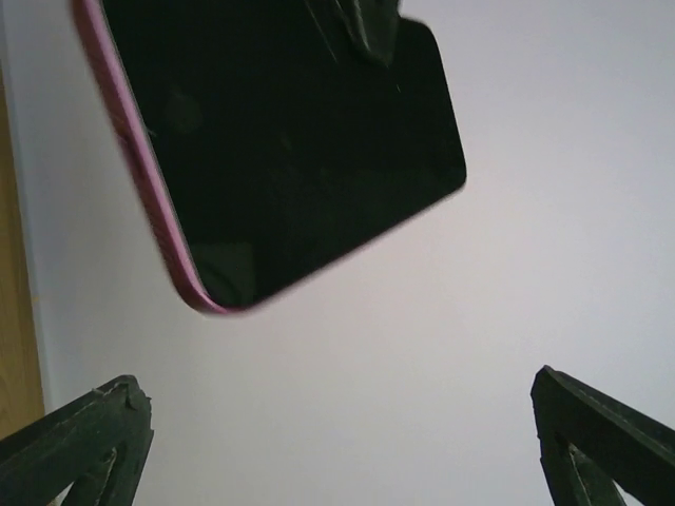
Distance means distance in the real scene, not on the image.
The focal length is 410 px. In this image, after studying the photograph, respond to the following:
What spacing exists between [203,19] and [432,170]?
3.92 inches

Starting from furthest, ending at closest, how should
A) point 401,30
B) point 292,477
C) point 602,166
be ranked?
point 292,477 → point 602,166 → point 401,30

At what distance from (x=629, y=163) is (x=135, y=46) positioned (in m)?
0.54

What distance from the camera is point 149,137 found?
0.07 meters

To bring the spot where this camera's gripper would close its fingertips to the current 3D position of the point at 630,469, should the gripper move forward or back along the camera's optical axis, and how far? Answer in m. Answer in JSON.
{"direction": "back", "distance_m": 0.031}

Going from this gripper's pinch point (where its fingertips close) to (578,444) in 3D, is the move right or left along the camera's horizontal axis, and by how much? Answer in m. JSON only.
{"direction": "right", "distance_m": 0.045}

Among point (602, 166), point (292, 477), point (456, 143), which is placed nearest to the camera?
point (456, 143)

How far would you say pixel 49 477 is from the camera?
0.06 meters

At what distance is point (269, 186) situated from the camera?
0.09 metres

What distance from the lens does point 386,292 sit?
20.10 inches

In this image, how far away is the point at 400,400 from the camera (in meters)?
0.53

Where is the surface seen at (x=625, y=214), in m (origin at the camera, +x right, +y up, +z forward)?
(0.325, 0.046, 0.463)

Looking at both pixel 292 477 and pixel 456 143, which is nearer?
pixel 456 143

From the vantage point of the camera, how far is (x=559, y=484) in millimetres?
84

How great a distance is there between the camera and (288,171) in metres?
0.09

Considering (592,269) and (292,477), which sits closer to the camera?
(592,269)

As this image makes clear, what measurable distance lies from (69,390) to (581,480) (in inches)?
24.42

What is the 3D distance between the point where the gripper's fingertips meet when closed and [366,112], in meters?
0.08

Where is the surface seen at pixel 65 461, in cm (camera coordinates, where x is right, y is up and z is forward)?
(-4.5, -3.4, 6.8)

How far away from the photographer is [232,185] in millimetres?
82

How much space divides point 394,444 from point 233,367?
230 mm

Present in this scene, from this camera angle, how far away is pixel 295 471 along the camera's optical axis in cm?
53.0

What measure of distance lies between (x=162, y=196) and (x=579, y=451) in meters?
0.09

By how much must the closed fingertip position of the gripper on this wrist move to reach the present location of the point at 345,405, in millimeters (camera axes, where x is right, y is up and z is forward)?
(7, -162, 439)

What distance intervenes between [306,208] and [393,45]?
70 millimetres

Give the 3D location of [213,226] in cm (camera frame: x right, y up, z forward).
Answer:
(-2.4, 0.5, 7.8)

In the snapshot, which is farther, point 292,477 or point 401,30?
point 292,477
